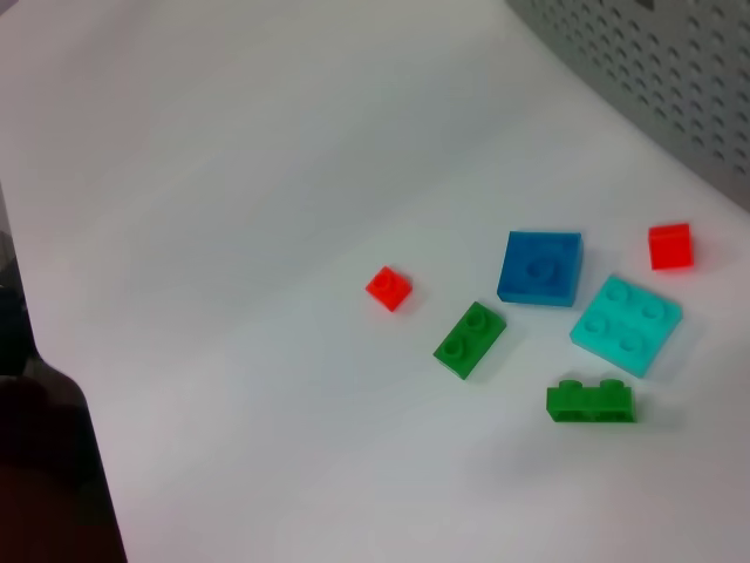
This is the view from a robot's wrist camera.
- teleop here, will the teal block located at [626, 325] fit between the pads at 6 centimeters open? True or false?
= true
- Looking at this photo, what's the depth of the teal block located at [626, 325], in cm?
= 28.3
